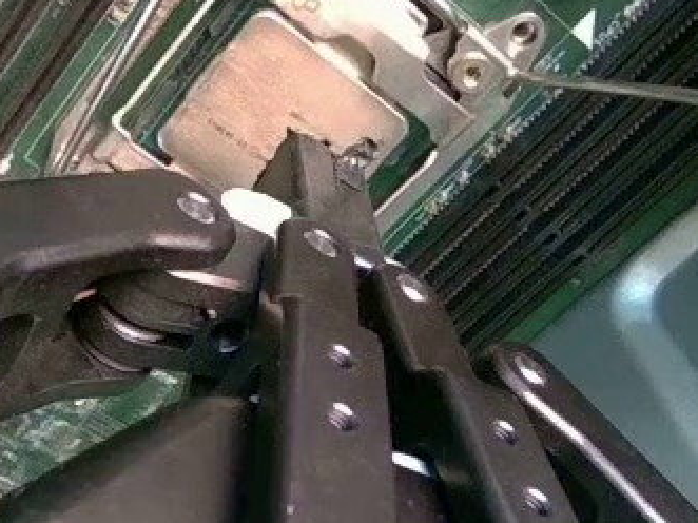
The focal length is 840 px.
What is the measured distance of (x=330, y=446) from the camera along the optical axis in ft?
0.256

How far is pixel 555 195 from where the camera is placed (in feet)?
0.658

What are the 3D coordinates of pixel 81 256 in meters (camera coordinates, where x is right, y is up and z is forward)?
(-0.030, 0.001, 0.090)

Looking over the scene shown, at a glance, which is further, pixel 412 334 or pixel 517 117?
pixel 517 117

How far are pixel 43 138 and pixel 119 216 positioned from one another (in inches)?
3.59

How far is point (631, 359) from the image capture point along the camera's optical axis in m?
0.200

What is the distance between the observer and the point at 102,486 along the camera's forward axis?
0.067 m

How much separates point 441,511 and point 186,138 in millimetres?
108

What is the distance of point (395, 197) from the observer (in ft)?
0.644

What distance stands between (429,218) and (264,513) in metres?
0.137

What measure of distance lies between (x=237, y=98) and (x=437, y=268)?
0.220 feet

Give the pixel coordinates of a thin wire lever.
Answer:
(692, 100)

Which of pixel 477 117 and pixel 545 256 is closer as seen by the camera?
pixel 477 117

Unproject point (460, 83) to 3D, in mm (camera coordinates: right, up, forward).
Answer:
(23, 37, 176)

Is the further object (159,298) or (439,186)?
(439,186)

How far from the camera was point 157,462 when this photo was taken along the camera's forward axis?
73 millimetres

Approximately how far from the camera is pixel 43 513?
0.062m

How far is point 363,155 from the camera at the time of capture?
18.1cm
